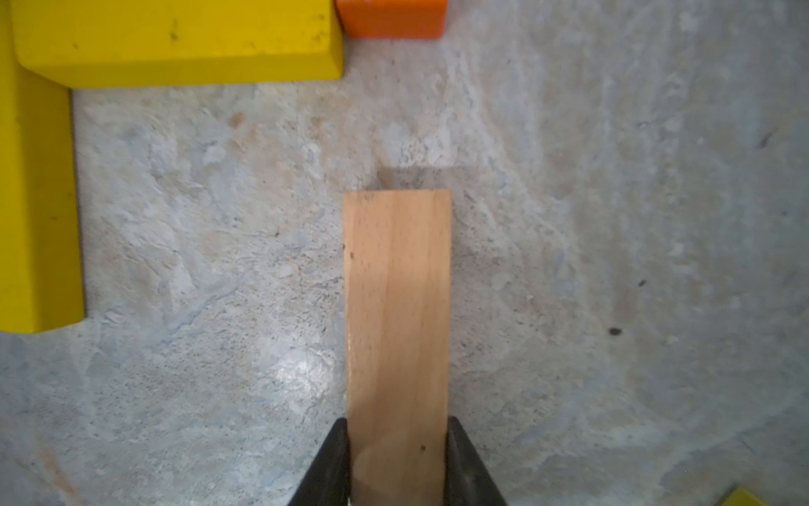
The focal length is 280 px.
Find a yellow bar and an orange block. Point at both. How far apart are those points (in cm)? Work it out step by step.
Yellow bar: pixel (88, 43), depth ≈ 7.9 cm
Orange block: pixel (372, 18), depth ≈ 8.0 cm
Offset in the image plane ≈ 7.9 cm
Depth offset = 8.0 - 7.9 = 0.1 cm
Total distance = sqrt(offset in the image plane^2 + depth offset^2) = sqrt(7.9^2 + 0.1^2) = 7.9 cm
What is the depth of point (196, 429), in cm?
10.9
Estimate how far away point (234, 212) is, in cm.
9.8
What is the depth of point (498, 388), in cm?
9.7
